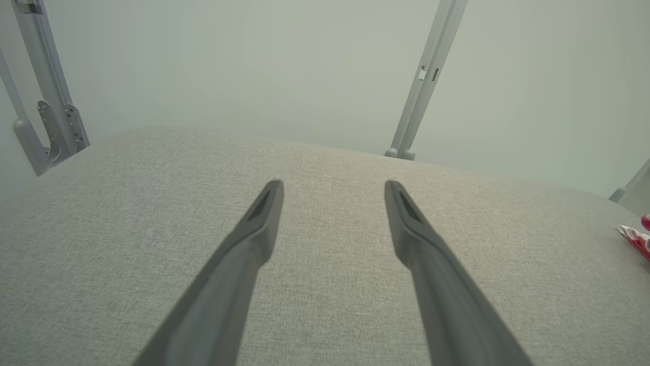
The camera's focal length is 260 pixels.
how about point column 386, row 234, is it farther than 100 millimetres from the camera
Yes
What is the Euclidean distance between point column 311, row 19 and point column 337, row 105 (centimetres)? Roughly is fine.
About 21 centimetres
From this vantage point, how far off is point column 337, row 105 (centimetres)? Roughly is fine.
About 67 centimetres
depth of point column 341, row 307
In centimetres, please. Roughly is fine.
About 22 centimetres
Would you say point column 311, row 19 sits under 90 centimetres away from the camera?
Yes
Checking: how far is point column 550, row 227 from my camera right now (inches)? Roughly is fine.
About 14 inches
